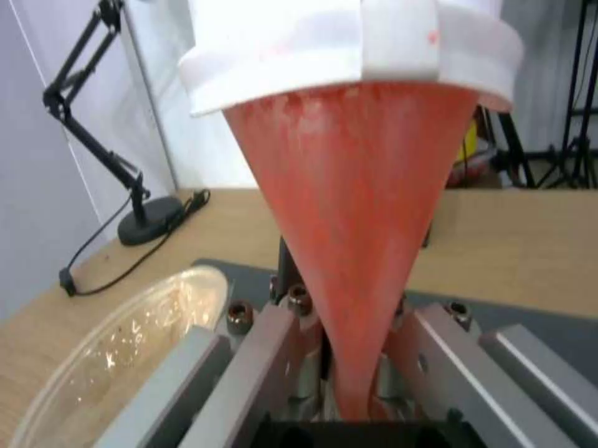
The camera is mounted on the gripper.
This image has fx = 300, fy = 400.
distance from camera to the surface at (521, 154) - 1772 millimeters
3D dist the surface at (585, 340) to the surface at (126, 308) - 471 millimeters
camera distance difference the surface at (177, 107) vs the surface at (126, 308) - 428 millimeters
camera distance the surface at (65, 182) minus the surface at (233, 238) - 379 millimeters
